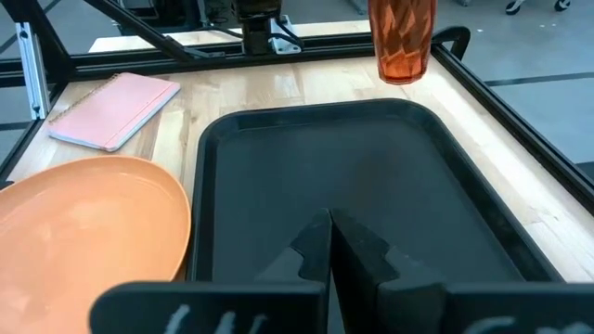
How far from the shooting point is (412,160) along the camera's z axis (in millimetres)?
413

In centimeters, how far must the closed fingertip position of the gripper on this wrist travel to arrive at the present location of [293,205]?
25.5

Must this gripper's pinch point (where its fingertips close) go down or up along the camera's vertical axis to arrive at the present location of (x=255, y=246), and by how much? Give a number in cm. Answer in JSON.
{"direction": "down", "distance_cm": 6.6}

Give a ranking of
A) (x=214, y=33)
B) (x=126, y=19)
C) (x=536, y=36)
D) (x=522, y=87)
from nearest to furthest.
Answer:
(x=126, y=19) < (x=214, y=33) < (x=522, y=87) < (x=536, y=36)

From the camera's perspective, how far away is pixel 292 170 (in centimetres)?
40.1

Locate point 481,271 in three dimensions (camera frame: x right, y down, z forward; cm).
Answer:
(18.8, 10.6, 30.7)

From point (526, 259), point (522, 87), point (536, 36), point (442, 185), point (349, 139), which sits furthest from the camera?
point (536, 36)

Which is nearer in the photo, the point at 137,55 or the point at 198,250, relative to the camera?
the point at 198,250

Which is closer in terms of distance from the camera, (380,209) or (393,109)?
(380,209)

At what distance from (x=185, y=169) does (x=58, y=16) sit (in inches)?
134.29

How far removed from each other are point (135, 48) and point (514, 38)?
10.520ft

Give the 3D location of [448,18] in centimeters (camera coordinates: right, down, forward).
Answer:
(147.8, -148.1, 293.4)

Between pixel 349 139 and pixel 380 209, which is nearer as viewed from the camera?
pixel 380 209

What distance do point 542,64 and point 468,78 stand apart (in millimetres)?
2578

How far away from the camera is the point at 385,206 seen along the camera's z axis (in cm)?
36.2

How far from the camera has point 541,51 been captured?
2.526 metres

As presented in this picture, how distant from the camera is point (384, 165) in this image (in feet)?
1.335

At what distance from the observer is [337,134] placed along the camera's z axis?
1.476 ft

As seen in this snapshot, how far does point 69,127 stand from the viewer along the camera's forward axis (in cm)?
44.3

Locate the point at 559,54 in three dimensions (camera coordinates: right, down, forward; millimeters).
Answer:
(2181, -955, 2492)

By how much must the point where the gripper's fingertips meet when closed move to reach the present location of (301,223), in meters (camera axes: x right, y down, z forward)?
(-0.008, 0.044, 0.236)

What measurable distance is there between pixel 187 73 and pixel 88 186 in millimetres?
281

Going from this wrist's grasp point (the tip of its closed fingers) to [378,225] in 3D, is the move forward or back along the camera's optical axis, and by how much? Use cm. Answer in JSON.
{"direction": "forward", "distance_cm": 23.5}

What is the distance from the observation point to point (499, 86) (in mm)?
2183

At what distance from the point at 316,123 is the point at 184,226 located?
0.245m

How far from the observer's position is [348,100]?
51.0cm

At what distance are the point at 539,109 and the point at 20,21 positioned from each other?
2.593 m
